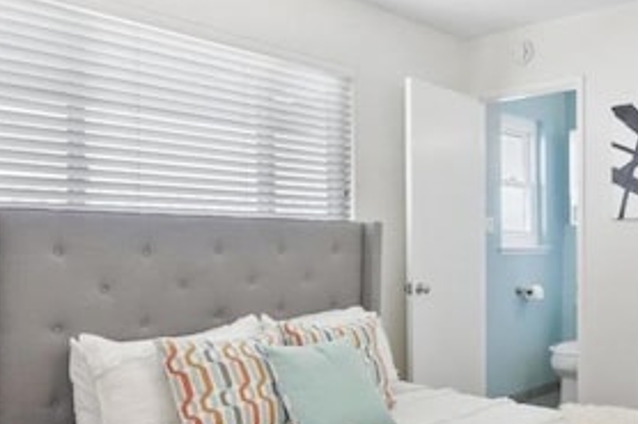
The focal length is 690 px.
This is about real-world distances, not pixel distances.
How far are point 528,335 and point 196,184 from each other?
2.83 m

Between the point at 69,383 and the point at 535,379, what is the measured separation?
3418mm

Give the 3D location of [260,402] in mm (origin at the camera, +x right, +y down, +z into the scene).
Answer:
(-169, 603, 2204)

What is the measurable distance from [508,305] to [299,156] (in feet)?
6.71

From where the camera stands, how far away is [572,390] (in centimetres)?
433

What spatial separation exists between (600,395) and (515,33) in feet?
7.25

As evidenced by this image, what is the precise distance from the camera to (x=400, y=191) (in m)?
3.89

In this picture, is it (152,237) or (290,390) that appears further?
(152,237)

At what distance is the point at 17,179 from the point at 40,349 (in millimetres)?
623

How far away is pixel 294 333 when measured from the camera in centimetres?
258

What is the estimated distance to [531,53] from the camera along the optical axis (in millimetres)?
3987

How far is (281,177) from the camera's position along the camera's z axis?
341 centimetres

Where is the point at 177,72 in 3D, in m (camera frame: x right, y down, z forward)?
(-0.56, -0.58, 3.08)

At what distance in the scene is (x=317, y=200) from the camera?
3550 mm

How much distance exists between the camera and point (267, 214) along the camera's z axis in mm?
3355

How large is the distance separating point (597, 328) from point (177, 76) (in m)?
2.49

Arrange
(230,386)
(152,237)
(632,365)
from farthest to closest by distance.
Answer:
(632,365), (152,237), (230,386)

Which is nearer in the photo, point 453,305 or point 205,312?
point 205,312

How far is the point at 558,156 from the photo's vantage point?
16.5 feet

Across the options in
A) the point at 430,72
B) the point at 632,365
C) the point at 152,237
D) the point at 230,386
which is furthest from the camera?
the point at 430,72

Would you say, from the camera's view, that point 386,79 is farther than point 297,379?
Yes

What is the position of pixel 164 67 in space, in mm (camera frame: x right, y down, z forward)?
(-604, -588, 3038)

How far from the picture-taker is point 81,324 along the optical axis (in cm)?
255
